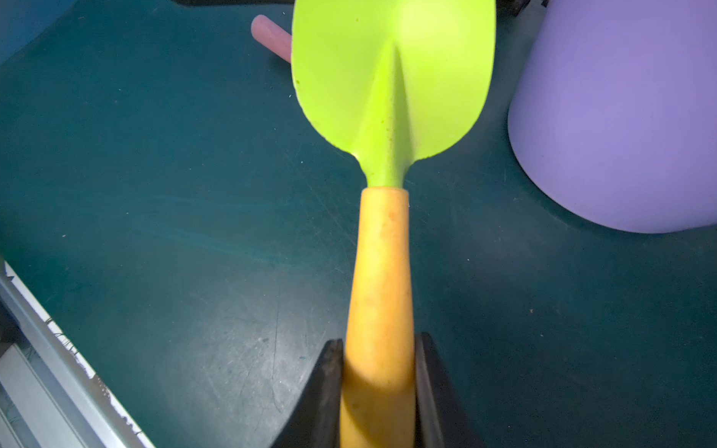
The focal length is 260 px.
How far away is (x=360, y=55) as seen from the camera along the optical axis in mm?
99

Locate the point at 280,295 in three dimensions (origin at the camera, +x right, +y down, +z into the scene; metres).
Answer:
(-0.062, 0.053, 0.207)

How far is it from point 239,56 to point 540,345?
1.327 feet

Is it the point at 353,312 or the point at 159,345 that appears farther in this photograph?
the point at 159,345

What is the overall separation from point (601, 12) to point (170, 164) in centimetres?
34.6

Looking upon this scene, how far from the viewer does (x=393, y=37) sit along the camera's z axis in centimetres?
9.9

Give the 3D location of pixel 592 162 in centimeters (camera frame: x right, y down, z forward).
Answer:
(14.6, -3.6, 15.7)

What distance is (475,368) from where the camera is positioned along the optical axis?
17.5 cm

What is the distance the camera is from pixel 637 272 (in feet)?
0.598

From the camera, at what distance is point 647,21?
0.101 m

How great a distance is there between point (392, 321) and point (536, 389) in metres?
0.157

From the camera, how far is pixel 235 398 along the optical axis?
0.614 feet

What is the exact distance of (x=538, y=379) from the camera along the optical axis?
0.555 ft

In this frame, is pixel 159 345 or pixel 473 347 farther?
pixel 159 345

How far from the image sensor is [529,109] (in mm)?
191

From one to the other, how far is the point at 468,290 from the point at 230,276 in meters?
0.191

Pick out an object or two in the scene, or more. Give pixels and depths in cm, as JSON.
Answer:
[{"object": "lime-green shovel", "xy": [390, 74], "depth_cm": 9.7}]

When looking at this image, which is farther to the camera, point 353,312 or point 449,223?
point 449,223
